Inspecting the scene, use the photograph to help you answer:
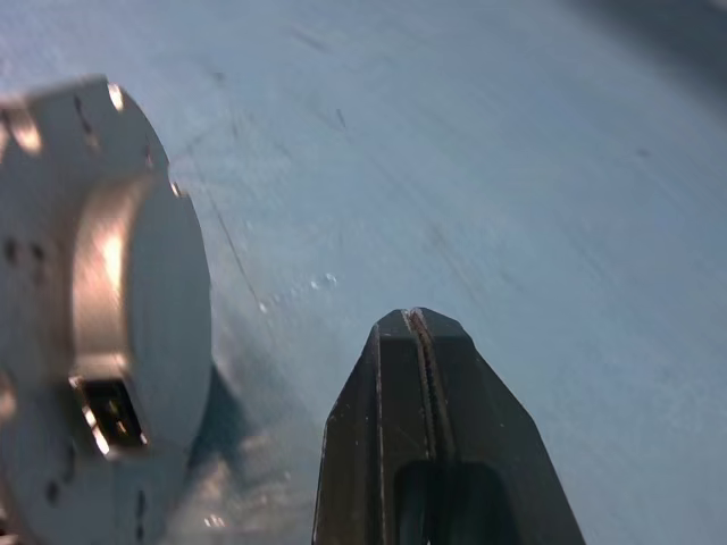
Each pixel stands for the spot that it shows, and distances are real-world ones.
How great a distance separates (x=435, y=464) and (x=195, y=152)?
8.61 inches

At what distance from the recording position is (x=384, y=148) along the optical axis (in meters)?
0.255

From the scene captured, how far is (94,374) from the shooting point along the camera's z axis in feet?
0.245

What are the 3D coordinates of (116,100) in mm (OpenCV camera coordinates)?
(-53, -38, 97)

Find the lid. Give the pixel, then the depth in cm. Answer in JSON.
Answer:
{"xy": [97, 308], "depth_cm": 7.6}

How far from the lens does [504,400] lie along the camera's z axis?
6.9 centimetres

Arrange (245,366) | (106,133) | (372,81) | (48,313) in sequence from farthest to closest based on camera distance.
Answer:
(372,81) → (245,366) → (106,133) → (48,313)

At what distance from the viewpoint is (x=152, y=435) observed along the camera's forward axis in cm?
8.8

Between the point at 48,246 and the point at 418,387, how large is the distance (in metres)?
0.064

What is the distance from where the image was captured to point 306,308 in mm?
198

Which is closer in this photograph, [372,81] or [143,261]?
[143,261]

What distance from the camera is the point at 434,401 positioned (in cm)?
6.6

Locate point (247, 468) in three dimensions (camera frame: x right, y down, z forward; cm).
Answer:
(-4.1, 7.1, 16.3)

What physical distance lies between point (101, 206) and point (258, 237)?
13.0 cm

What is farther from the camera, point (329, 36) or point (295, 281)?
point (329, 36)

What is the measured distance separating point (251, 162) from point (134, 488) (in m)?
0.179

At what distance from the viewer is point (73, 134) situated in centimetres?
8.2

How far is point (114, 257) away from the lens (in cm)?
7.9
